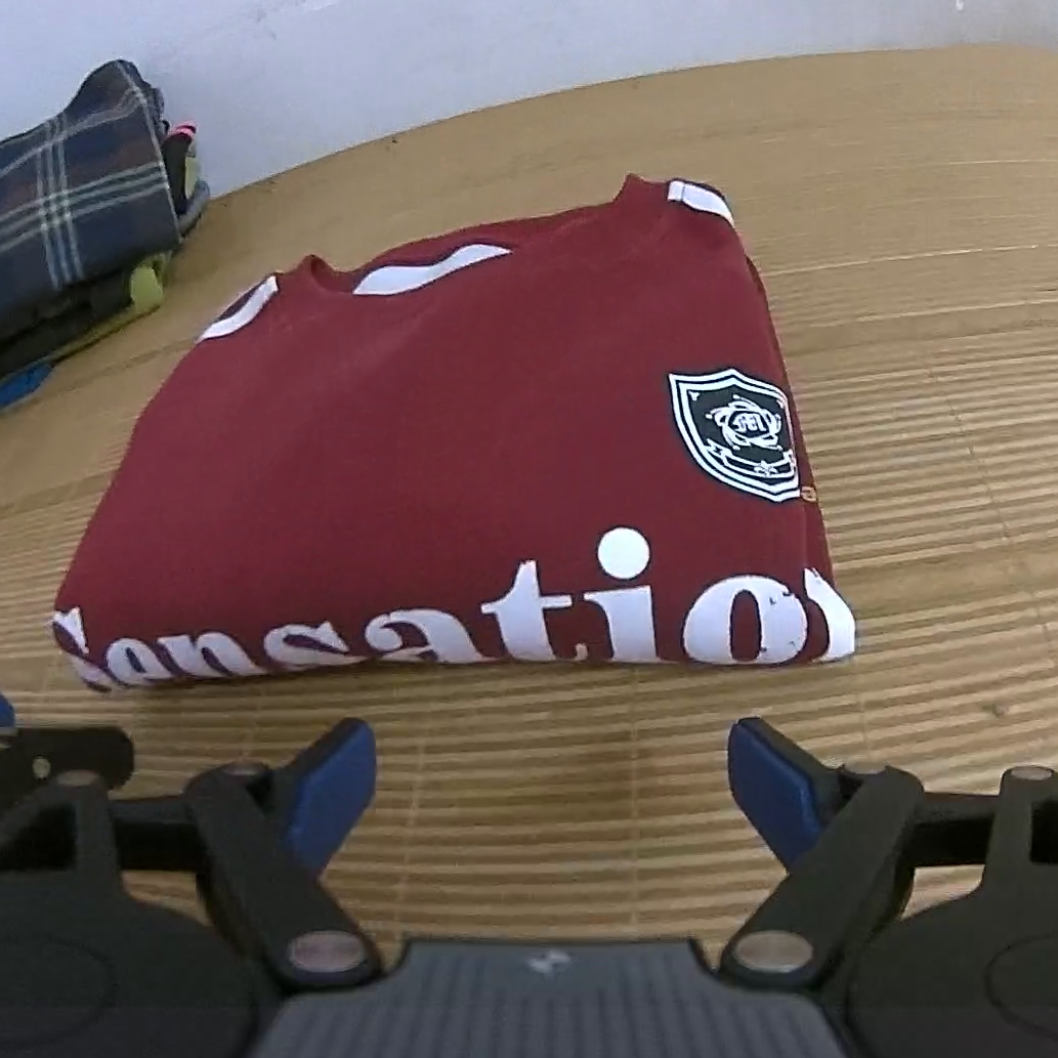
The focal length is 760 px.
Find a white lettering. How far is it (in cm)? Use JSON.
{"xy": [707, 631], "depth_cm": 19.3}
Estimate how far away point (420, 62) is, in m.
0.535
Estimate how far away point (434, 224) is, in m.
0.440
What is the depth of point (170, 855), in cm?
8.8
